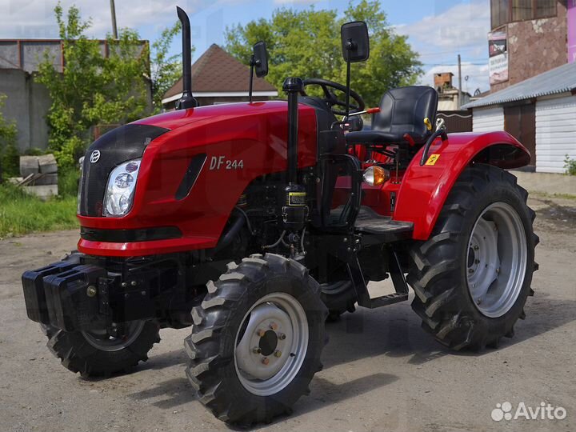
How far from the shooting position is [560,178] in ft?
63.0

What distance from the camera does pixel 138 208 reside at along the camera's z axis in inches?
151

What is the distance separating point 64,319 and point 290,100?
1.81 m

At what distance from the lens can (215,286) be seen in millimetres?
3795

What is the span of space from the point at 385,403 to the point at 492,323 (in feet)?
4.60

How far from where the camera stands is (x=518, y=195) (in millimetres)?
5469

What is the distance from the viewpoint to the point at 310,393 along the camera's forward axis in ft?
13.9

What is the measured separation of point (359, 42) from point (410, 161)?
1397 millimetres

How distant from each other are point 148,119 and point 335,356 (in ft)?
7.12

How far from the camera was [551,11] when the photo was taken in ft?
101

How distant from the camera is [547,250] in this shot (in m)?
9.36

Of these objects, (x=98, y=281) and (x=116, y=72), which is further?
(x=116, y=72)

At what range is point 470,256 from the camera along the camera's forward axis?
5.44m

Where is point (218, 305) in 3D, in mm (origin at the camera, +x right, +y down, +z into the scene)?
(-364, 464, 3709)

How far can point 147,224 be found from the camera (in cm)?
390

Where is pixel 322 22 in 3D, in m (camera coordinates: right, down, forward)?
(2.14, -12.18, 44.81)

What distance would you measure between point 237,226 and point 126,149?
0.79m

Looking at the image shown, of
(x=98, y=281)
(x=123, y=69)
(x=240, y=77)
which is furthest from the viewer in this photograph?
(x=240, y=77)

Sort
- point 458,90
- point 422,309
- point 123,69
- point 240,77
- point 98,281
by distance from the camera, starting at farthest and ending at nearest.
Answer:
point 458,90 → point 240,77 → point 123,69 → point 422,309 → point 98,281

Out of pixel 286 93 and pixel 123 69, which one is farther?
pixel 123 69

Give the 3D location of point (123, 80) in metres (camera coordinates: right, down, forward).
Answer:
(-4.28, -3.53, 18.59)

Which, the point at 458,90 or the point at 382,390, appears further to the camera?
the point at 458,90

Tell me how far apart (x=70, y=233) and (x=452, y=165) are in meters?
7.96
